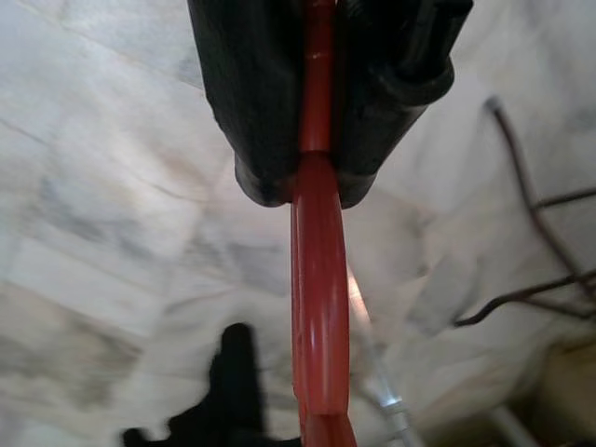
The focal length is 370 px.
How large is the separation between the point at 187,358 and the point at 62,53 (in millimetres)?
666

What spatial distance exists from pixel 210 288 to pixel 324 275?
0.770 metres

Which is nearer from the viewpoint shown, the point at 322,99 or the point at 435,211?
the point at 322,99

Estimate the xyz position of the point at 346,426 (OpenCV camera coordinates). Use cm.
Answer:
(0.9, 3.5, 6.7)

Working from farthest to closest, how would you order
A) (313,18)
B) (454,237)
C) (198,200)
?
(454,237) → (198,200) → (313,18)

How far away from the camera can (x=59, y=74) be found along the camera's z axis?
1.852ft

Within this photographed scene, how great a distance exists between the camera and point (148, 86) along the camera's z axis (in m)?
0.596

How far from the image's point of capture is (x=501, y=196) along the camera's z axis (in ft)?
2.845

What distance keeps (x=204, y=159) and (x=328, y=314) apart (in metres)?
0.647

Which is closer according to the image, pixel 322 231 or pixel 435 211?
pixel 322 231

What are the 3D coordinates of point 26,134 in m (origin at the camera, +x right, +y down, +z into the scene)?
(-0.435, -0.155, 0.592)

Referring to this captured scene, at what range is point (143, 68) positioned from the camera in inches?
22.99

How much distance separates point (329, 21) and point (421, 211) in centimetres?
81.7

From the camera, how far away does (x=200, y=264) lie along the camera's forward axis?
2.516 ft

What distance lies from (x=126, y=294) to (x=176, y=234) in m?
0.178

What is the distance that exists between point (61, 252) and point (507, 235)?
3.262ft

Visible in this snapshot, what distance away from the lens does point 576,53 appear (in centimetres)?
78.3

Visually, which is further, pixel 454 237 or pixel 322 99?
pixel 454 237

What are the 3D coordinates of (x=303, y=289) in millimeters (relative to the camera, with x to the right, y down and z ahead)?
(1, 10, 65)

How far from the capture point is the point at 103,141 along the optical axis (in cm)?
62.0

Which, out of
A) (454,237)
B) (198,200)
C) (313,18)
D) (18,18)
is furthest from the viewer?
(454,237)

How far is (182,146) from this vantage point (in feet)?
2.136

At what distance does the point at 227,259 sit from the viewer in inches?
30.52
